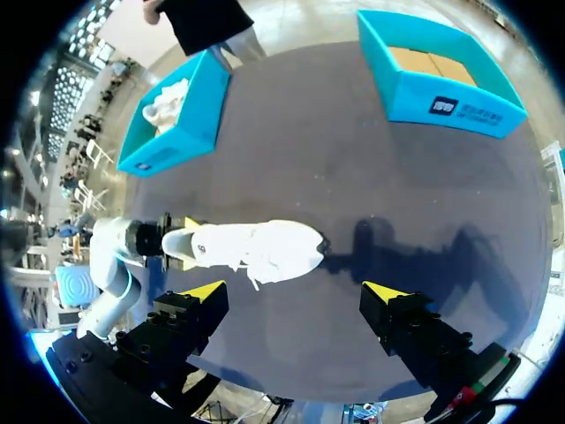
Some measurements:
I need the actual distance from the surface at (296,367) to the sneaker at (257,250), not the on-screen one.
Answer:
Straight-line distance, the surface at (296,367) to the sneaker at (257,250): 11.4 in.
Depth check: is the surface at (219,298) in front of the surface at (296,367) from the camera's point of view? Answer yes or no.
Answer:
Yes.
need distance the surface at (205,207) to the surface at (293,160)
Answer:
The Euclidean distance from the surface at (205,207) to the surface at (293,160) measures 9.2 in.
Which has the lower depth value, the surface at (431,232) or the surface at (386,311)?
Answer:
From the camera's viewpoint, the closer of the surface at (431,232) and the surface at (386,311) is the surface at (386,311).
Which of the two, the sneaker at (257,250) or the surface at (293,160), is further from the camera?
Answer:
Depth comparison of the sneaker at (257,250) and the surface at (293,160): the farther is the surface at (293,160).
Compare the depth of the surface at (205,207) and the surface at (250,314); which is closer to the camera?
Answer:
In the comparison between the surface at (205,207) and the surface at (250,314), the closer to the camera is the surface at (250,314).
